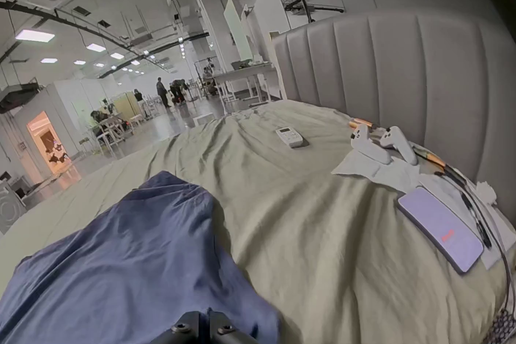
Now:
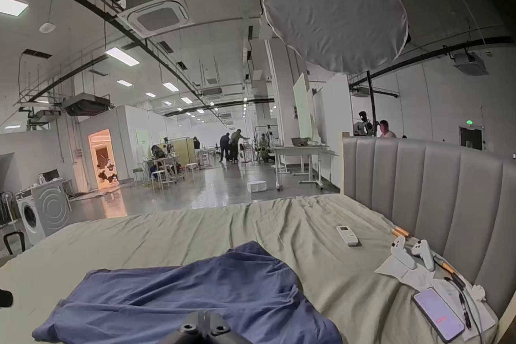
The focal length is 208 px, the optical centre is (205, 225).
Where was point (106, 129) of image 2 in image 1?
[42, 112]
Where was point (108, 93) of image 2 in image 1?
[33, 77]
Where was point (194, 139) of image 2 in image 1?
[135, 92]
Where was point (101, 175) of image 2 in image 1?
[52, 159]
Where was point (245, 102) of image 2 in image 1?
[180, 42]
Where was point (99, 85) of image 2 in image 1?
[23, 72]
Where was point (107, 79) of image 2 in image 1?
[29, 63]
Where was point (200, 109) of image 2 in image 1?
[134, 61]
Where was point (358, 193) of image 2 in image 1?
[302, 93]
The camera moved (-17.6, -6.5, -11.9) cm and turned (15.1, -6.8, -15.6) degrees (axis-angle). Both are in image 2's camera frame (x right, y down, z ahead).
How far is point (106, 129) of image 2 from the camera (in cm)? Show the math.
Match in image 1: (42, 112)
Lens distortion: too large to triangulate
Depth by eye ≈ 672.8 cm
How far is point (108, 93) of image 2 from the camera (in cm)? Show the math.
Match in image 1: (33, 77)
Lens distortion: too large to triangulate
Depth by eye ≈ 632.7 cm
